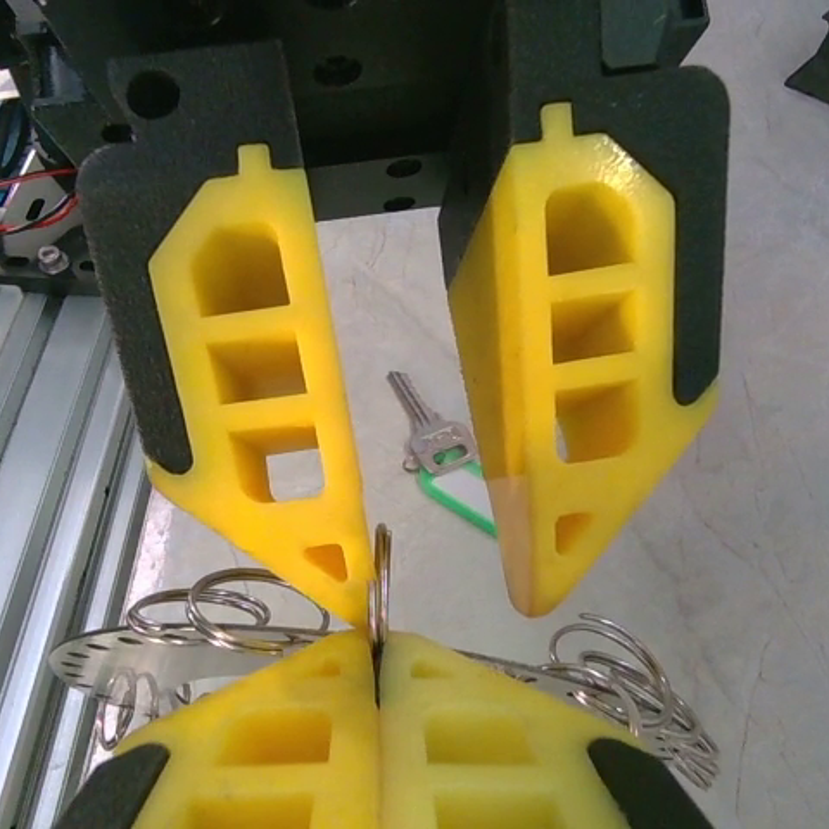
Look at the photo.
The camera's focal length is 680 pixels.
- what is distance of the key at 417,418 to the camera
Measure in centimeters.
= 28.1
- To get my fingers lined up with the key at 417,418, which way and how far do I move sideways? Measure in centimeters. Positive means left.
= -1.9
